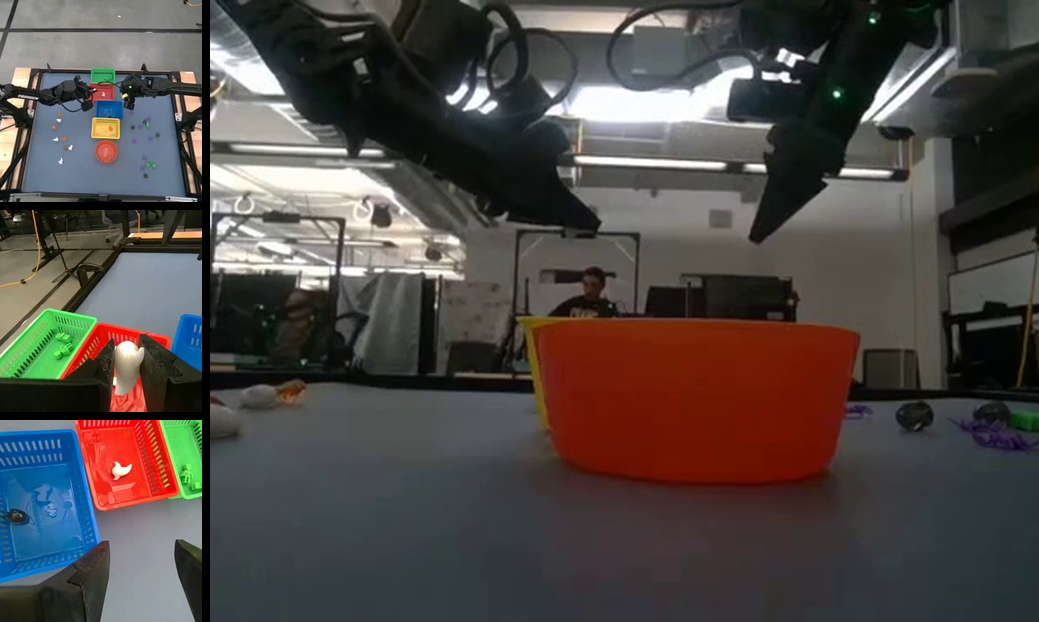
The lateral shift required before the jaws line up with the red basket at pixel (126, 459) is 0.7 centimeters left.
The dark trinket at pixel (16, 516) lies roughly 18.0 centimeters from the fingertips.
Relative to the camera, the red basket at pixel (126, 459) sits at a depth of 28.8 centimeters.
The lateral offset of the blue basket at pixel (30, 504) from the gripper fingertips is 13.4 centimeters left.
